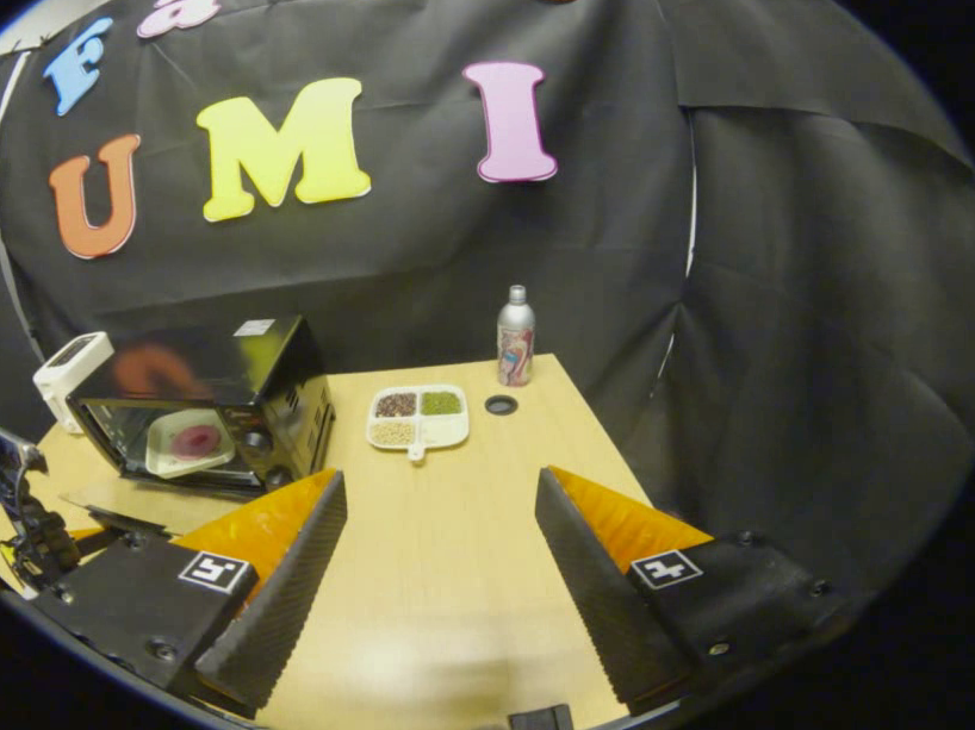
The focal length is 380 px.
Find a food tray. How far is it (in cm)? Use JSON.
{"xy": [439, 431], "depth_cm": 54.5}
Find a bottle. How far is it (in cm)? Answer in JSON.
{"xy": [519, 322], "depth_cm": 60.4}
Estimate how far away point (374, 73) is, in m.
0.581
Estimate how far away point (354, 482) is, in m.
0.469
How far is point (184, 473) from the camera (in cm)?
39.0
